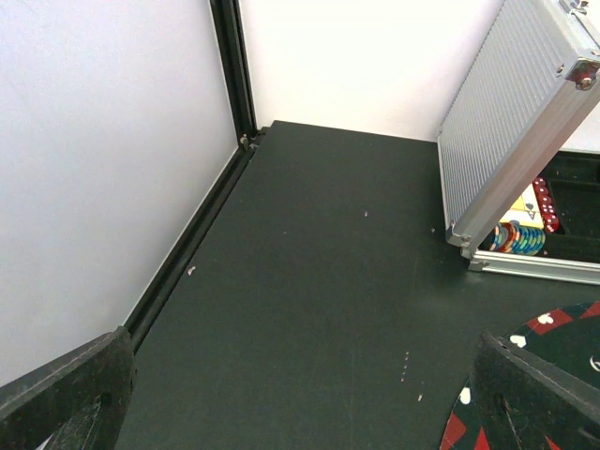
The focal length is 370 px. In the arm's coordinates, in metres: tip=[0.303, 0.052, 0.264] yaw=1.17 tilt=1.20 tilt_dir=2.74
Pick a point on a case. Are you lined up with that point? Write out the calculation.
Case: at (530, 89)
Going straight down, the gripper lands: below the image
Error right in the image ≈ 0.180 m
Error up in the image ≈ 0.240 m
Image right, in the arm's axes = (cos(yaw), sin(yaw)) = (cos(1.17), sin(1.17)) = (0.390, 0.921)
Image up, in the arm's axes = (-sin(yaw), cos(yaw)) = (-0.921, 0.390)
Move = error right × image right + error up × image up = 0.180 × (0.390, 0.921) + 0.240 × (-0.921, 0.390) = (-0.151, 0.259) m
New position = tip + move = (0.303, 0.052) + (-0.151, 0.259) = (0.152, 0.311) m
Length of the move = √((-0.151)² + 0.259²) = 0.300 m
Lined up (within 0.02 m)? 0.300 ≥ 0.02, so no
